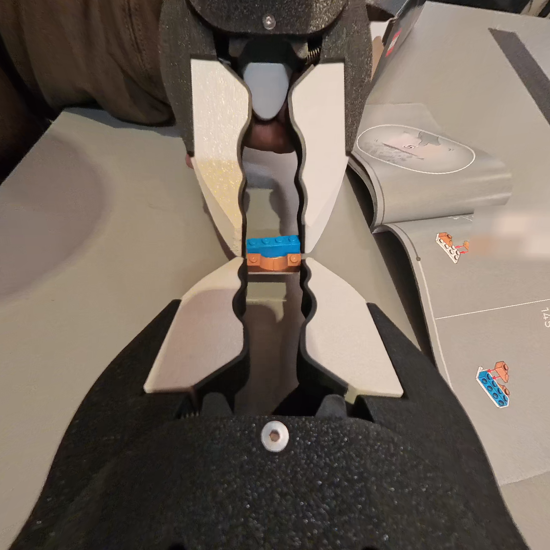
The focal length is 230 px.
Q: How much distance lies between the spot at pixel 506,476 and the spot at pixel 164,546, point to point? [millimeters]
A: 195 mm
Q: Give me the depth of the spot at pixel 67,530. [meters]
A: 0.038 m
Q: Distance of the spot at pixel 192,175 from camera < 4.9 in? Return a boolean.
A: false
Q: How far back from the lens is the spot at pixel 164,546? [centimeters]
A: 3.6 cm
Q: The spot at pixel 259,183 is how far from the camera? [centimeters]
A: 21.9 cm
